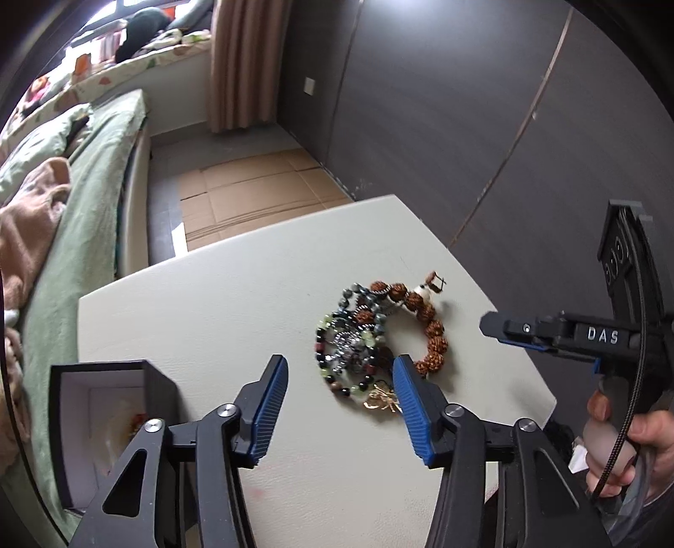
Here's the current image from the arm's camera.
### Quick check: how far is the dark wall at (464, 106) from the gold butterfly brooch at (381, 398), in cm?
68.0

### distance from camera to the white table at (219, 295), in cm?
22.4

### Depth of the spot at pixel (383, 479) from the viewer, in cm?
16.2

### Is the gold butterfly brooch at (381, 398) in excess of 9 cm from the lens? Reply YES or NO.
YES.

### How much distance lies between the spot at pixel (496, 234) and the white table at (219, 295), point to point, in cm?
62.6

### Which is closer: the spot at pixel (451, 89), the spot at pixel (160, 212)?
spot at pixel (451, 89)

### Tell me how far into the scene the spot at pixel (496, 234) sits, measured from the camera. (in cm)
55.7

### is the dark wall at (464, 106) nearer to camera compared to the spot at pixel (199, 173)
Reply YES or NO.
YES.

